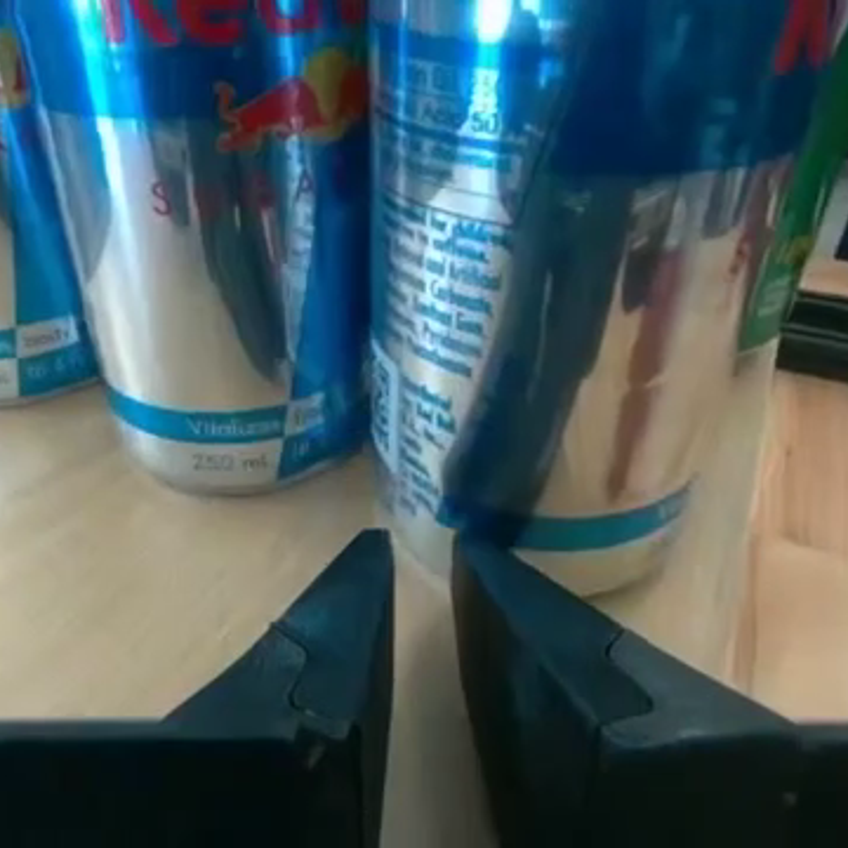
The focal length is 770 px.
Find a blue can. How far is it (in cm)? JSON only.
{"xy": [590, 130], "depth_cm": 7.2}
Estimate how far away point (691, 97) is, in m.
0.070
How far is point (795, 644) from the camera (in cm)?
28.5
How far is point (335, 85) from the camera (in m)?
0.097
